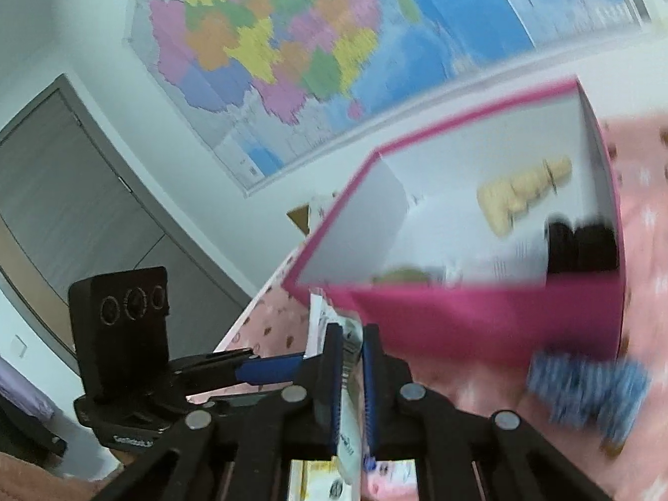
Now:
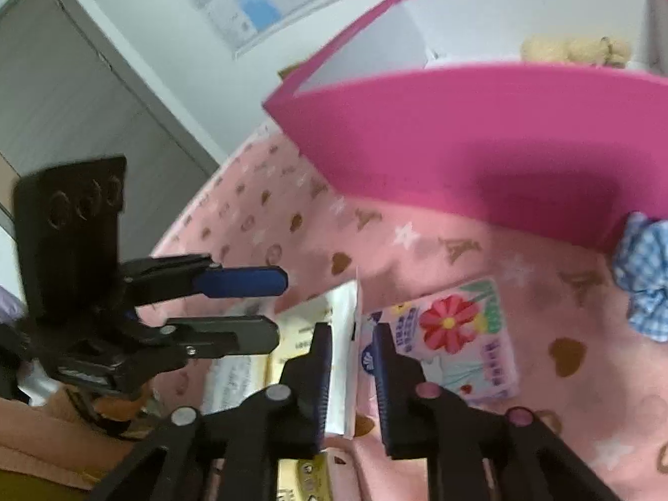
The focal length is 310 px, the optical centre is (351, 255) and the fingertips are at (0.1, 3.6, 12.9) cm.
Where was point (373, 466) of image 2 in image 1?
out of view
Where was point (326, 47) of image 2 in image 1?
[323, 224]
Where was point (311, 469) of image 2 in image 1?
out of view
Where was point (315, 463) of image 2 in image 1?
out of view
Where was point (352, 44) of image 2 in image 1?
[343, 215]
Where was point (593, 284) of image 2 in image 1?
[522, 395]
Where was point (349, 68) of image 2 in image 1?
[343, 238]
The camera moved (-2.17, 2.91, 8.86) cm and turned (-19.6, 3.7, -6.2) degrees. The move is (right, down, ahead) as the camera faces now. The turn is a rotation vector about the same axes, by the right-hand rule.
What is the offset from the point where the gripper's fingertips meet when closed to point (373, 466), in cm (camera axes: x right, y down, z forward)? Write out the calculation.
Same point in image 1: out of view, so can't triangulate
Estimated depth ≈ 12.6 cm
Right of the camera ≈ 1.1 cm
Down from the camera ≈ 10.4 cm
Offset = (right, down, depth) − fingertips = (1.1, 10.4, 12.6) − (0.1, 3.6, 12.9) = (1.0, 6.8, -0.3) cm
Between the fingers? no
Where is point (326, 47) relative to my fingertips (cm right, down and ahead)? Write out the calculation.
Same point in image 1: (323, 224)
Lens distortion: too large to triangulate
Estimated depth ≈ 23.0 cm
Right of the camera ≈ -2.2 cm
Down from the camera ≈ -18.6 cm
Offset = (right, down, depth) − fingertips = (-2.2, -18.6, 23.0) − (0.1, 3.6, 12.9) = (-2.3, -22.2, 10.1) cm
Between the fingers? no
